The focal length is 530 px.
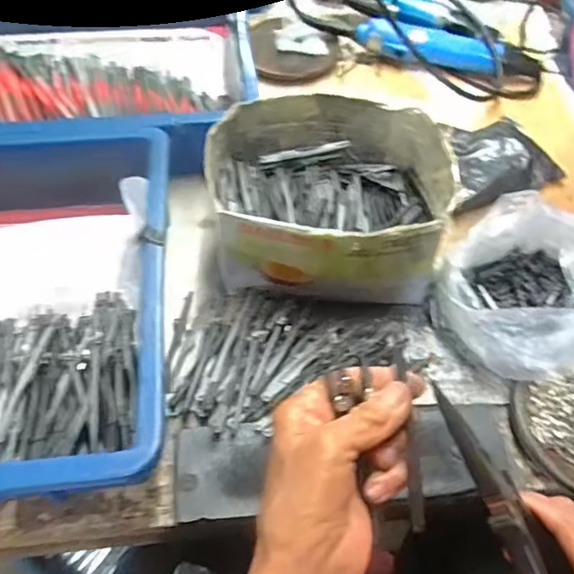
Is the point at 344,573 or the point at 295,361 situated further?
the point at 295,361

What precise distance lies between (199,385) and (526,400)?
9.01 inches

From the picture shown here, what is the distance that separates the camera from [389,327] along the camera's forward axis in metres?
0.415

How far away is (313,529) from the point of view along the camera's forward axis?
223 mm

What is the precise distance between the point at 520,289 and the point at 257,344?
0.213 m

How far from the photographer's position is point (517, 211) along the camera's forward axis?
1.292 ft

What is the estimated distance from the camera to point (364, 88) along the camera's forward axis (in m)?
0.598

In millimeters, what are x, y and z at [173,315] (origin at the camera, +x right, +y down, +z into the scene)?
(-89, 22, 415)

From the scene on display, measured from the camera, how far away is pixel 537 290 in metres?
0.415

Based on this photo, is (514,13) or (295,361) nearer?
(295,361)

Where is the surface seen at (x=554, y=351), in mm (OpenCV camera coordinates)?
(188, 46, 371)

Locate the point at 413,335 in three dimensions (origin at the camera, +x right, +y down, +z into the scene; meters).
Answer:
(0.099, 0.038, 0.412)

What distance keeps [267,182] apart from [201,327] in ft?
0.416

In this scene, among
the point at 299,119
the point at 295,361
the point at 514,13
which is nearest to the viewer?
the point at 295,361

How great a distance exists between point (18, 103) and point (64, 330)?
0.242m

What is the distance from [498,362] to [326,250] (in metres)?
0.146

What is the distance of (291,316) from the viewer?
0.412m

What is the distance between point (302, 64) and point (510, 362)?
0.418 metres

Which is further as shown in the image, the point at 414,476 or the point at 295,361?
the point at 295,361

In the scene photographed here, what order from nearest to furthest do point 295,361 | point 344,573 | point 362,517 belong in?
point 344,573
point 362,517
point 295,361

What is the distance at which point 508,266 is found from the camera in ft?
1.414

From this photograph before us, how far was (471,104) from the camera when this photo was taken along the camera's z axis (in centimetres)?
58.6

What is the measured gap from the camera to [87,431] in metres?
0.310
